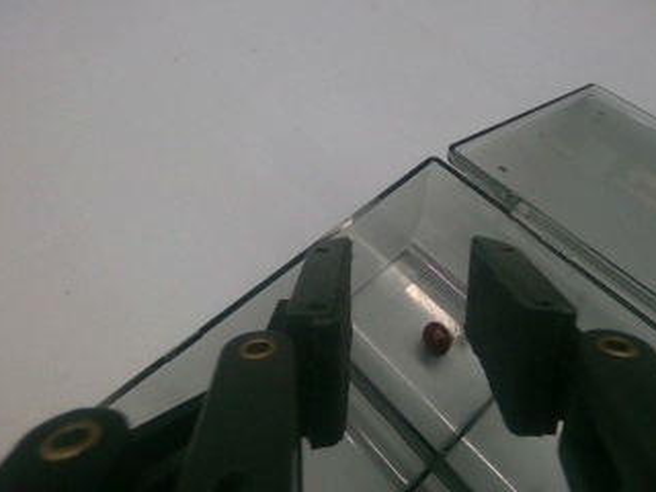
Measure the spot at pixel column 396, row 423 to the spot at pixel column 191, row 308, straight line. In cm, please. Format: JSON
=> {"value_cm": 8.3}
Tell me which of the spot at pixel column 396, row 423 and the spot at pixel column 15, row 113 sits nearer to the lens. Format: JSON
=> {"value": "spot at pixel column 396, row 423"}
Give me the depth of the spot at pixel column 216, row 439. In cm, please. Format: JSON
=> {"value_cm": 5.2}
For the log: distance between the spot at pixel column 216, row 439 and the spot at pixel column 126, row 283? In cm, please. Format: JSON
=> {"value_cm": 13.6}
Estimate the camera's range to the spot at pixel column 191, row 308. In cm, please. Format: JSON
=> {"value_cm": 16.5}
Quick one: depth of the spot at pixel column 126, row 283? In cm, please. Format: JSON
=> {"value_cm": 17.3}
